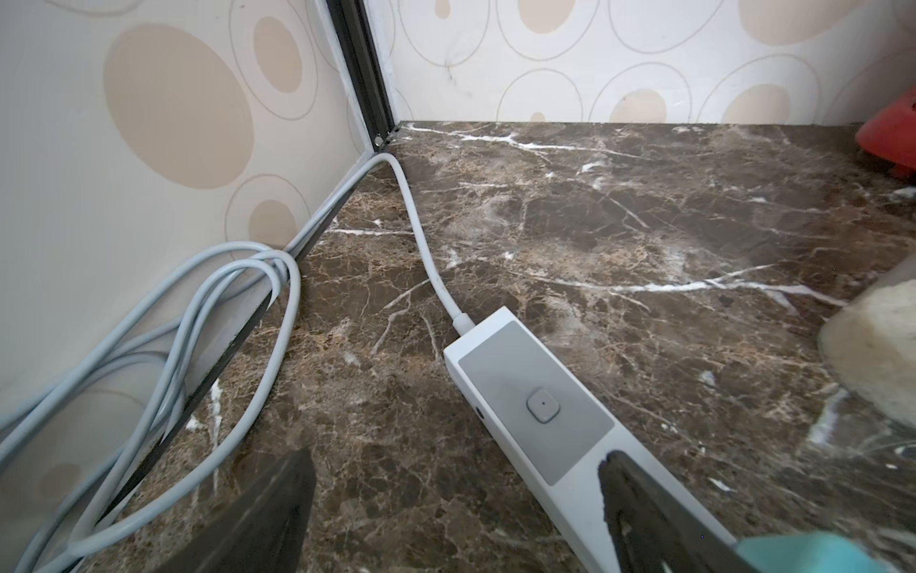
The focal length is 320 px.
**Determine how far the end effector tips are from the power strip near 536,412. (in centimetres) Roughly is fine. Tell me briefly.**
6 cm.

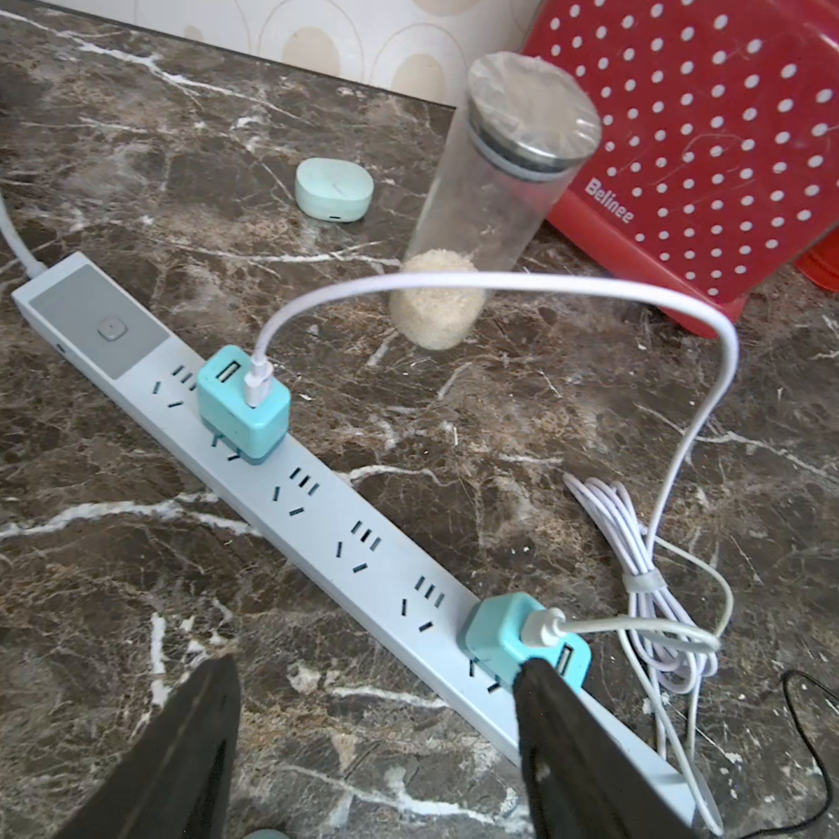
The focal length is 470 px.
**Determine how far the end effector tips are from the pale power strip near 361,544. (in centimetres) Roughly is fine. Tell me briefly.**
15 cm.

